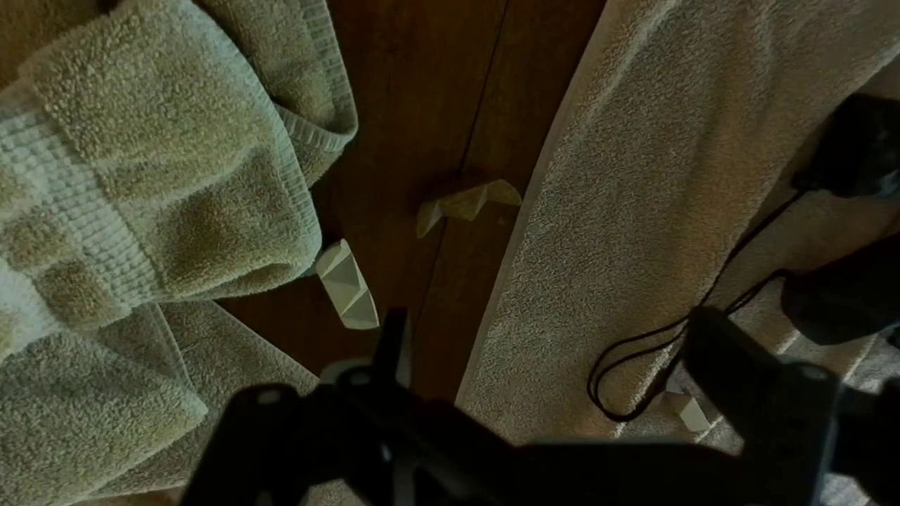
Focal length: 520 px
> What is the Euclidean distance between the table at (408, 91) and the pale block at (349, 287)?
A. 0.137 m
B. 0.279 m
A
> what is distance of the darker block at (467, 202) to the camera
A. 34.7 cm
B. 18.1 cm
A
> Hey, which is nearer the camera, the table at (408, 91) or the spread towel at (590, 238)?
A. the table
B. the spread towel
A
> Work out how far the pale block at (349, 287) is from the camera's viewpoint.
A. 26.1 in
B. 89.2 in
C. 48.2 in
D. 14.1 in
D
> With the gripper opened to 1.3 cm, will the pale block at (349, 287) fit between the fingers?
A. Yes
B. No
B
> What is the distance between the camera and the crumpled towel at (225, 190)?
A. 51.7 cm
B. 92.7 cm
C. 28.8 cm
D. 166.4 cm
C
